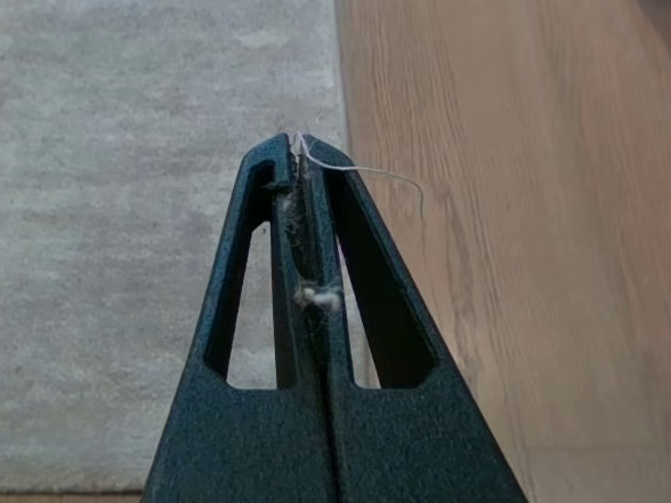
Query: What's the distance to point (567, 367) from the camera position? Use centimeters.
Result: 78.7 cm
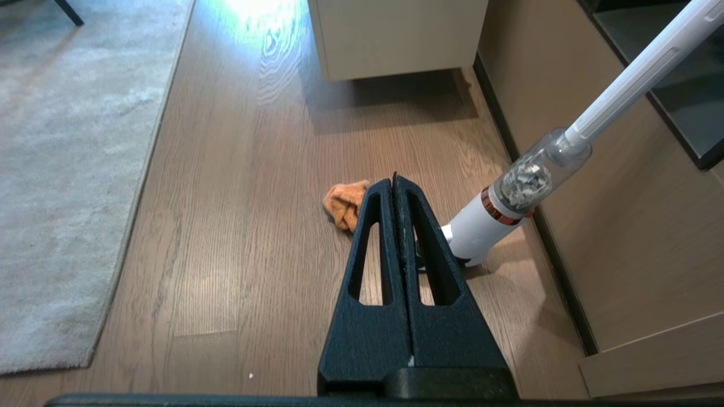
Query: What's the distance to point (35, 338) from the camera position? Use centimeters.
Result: 69.8 cm
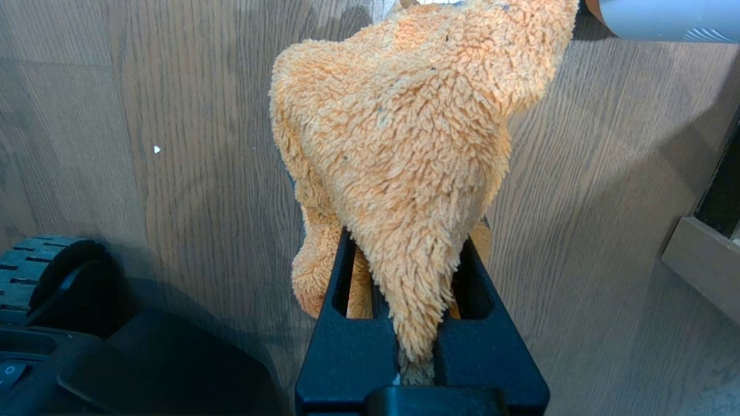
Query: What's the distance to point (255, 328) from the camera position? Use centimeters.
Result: 51.5 cm
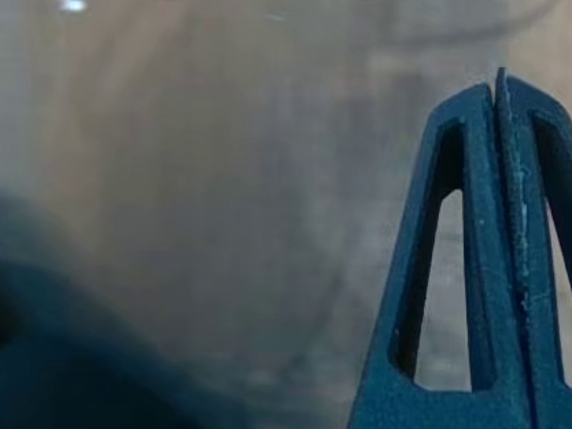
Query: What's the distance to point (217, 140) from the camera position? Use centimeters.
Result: 48.0 cm
